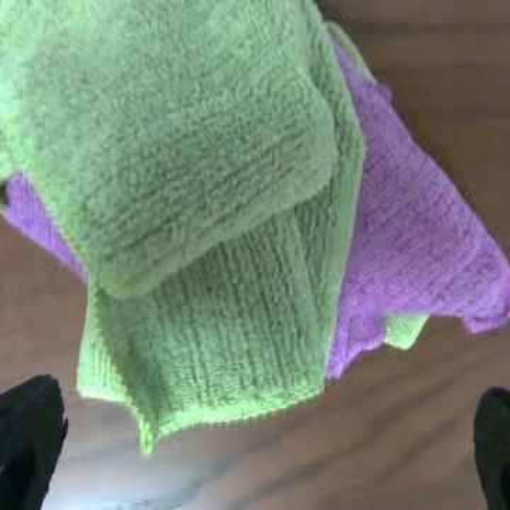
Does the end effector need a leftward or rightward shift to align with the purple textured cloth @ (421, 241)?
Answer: right
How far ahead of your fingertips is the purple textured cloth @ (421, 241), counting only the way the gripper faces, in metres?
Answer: 0.111
